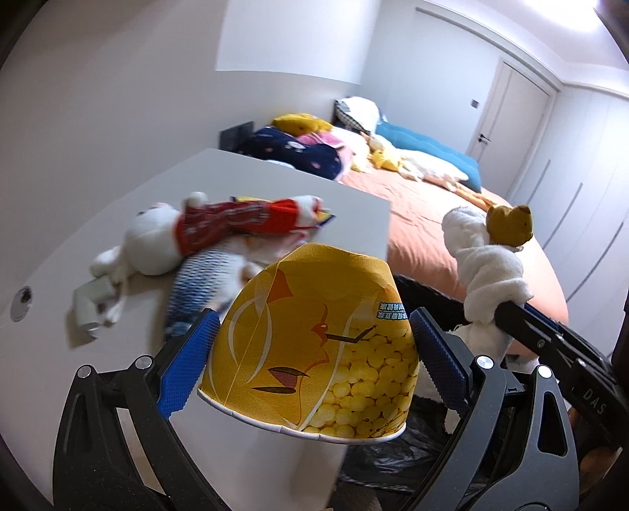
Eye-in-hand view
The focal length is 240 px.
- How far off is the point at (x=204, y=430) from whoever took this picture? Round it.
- 15 cm
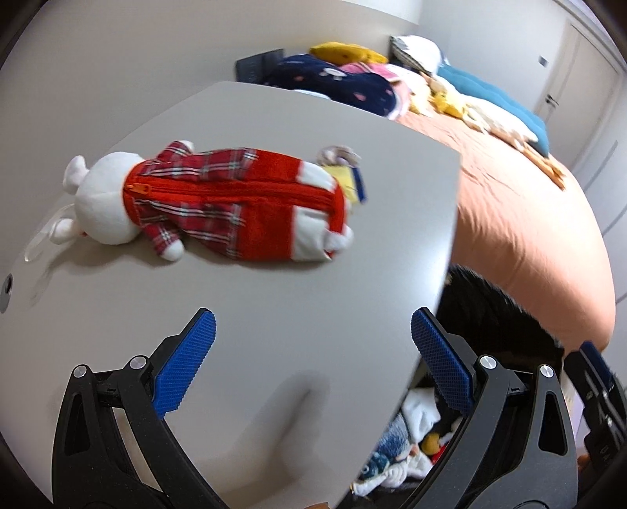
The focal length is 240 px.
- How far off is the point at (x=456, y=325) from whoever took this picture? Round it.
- 30 cm
